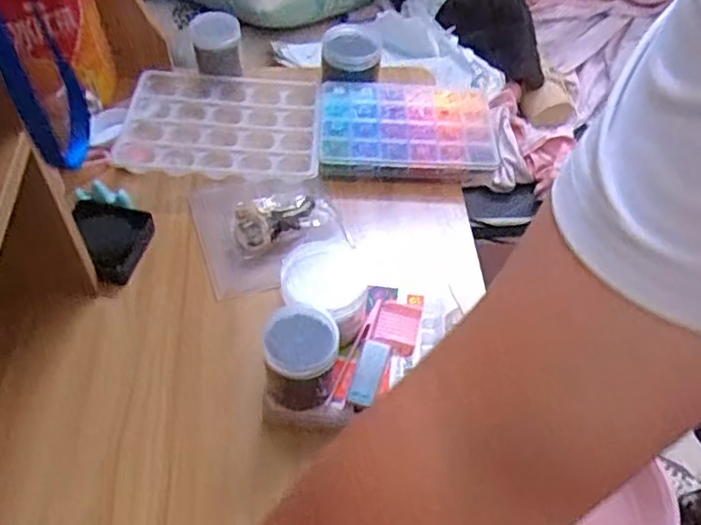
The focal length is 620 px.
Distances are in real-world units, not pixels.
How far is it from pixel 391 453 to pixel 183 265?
370mm

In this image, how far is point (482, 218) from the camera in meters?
1.11

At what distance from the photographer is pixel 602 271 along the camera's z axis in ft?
0.70

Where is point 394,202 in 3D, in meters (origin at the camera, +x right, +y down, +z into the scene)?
(0.046, -0.063, 0.663)

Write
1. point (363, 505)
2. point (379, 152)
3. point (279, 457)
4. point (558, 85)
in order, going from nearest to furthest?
point (363, 505) < point (279, 457) < point (379, 152) < point (558, 85)

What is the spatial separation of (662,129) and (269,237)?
434mm

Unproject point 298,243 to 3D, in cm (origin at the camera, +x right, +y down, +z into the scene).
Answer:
(-5.1, -1.8, 60.7)

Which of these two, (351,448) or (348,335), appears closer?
(351,448)

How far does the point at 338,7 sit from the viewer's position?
1268 mm

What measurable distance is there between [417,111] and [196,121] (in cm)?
24.3

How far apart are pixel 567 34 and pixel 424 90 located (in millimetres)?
757

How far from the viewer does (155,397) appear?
1.736ft

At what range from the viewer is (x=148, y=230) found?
1.990ft

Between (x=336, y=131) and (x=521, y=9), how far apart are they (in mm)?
820

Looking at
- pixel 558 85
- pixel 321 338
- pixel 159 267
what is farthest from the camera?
pixel 558 85

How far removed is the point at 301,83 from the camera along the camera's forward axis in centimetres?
74.8

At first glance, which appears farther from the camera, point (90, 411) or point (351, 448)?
point (90, 411)

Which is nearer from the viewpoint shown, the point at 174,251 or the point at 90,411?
the point at 90,411

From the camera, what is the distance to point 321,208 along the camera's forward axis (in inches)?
24.47

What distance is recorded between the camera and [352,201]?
0.65 meters

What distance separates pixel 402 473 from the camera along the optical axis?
0.892 ft

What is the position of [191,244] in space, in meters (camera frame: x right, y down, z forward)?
(-0.155, -0.017, 0.606)

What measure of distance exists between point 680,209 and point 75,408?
1.542ft
